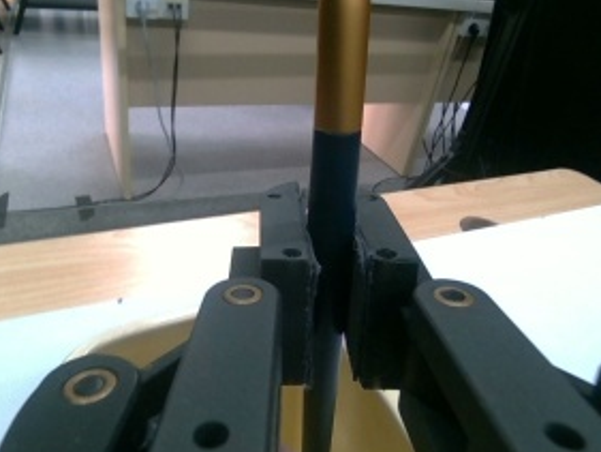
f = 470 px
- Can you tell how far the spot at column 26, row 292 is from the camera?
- I'd estimate 30.5 cm.
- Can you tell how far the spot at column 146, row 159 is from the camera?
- I'd estimate 184.9 cm.
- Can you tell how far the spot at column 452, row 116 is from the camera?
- I'd estimate 189.3 cm.
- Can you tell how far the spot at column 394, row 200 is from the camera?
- I'd estimate 49.2 cm.
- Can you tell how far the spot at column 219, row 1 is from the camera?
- I'd estimate 133.2 cm.
